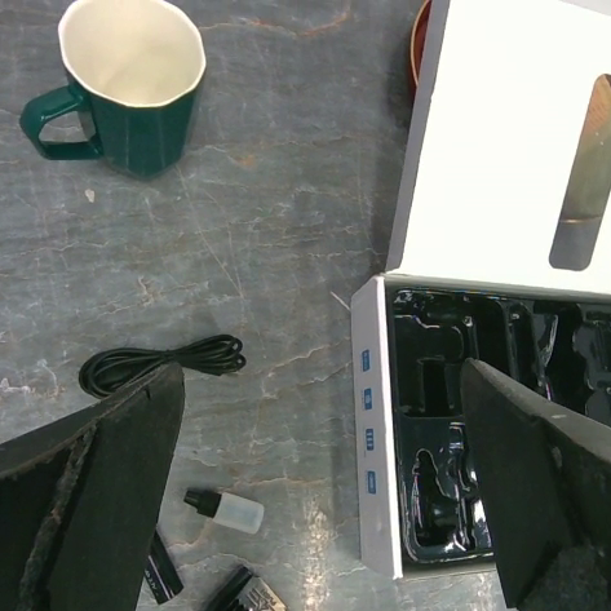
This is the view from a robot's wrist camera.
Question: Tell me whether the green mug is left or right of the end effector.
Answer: left

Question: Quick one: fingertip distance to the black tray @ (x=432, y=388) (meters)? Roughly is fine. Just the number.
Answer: 0.27

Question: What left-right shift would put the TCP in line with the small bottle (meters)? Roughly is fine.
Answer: left by 0.07

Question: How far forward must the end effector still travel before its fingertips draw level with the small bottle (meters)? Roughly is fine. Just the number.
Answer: 0.03

